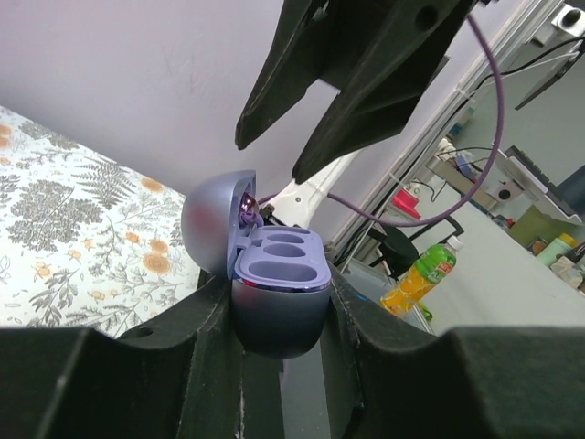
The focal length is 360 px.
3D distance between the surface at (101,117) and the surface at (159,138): 0.11 metres.
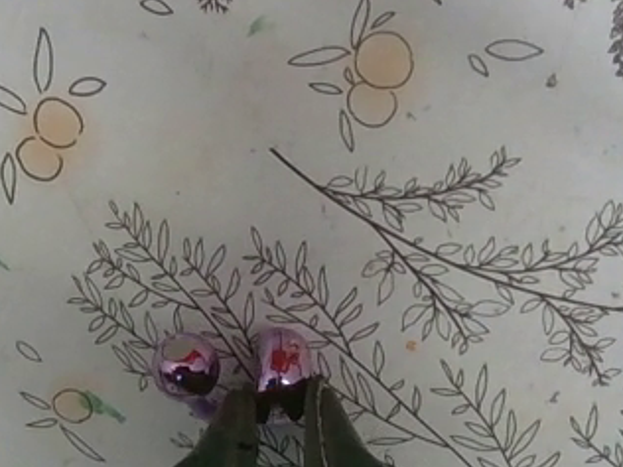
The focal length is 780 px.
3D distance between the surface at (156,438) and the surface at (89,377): 0.02 metres.
